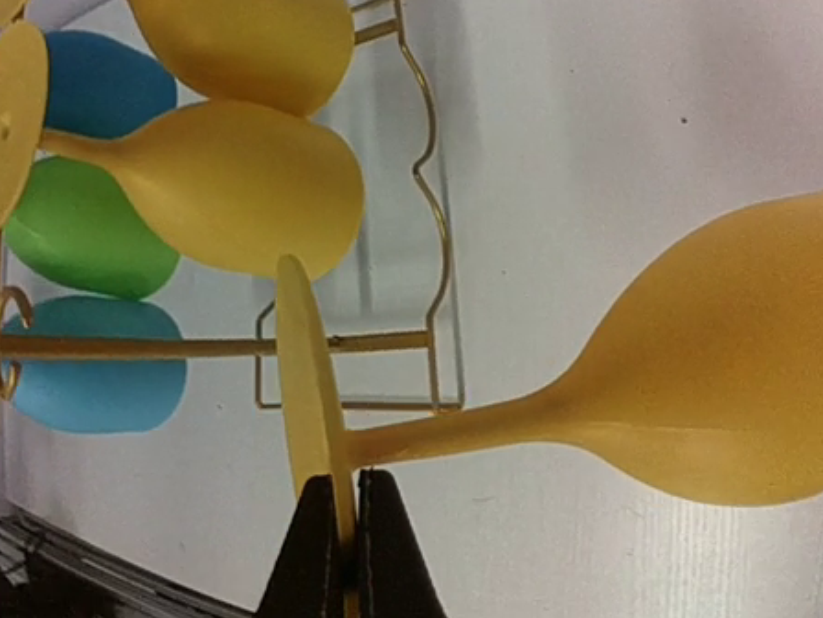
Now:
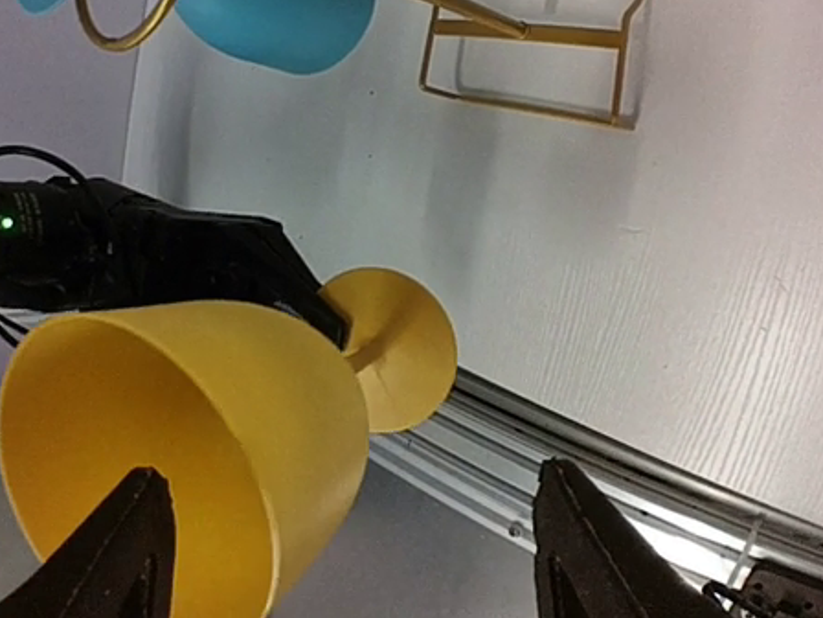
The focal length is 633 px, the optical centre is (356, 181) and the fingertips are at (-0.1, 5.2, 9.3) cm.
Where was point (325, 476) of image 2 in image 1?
out of view
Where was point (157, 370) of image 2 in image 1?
out of view
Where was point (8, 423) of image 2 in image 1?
out of view
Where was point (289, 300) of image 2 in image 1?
out of view
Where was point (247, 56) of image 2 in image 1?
[85, 430]
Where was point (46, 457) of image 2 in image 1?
out of view
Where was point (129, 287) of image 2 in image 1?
out of view
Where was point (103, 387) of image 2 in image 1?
out of view
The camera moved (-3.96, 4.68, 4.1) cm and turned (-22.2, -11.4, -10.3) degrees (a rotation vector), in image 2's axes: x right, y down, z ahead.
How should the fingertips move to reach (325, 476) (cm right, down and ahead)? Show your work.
In image 1: out of view, so can't triangulate
Estimated depth: about 13.1 cm
Right of the camera: about -0.7 cm
Down from the camera: about 6.6 cm
From the fingertips = (right, down, depth) - fingertips = (-0.7, 6.6, 13.1) - (-0.1, 5.2, 9.3) = (-0.6, 1.4, 3.8) cm
Would closing now pinch that exact spot? no
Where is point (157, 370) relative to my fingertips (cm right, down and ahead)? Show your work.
In image 1: out of view, so can't triangulate
Estimated depth: about 16.4 cm
Right of the camera: about -5.5 cm
Down from the camera: about 5.2 cm
From the fingertips = (right, down, depth) - fingertips = (-5.5, 5.2, 16.4) - (-0.1, 5.2, 9.3) = (-5.4, 0.0, 7.1) cm
Would closing now pinch that exact spot? no
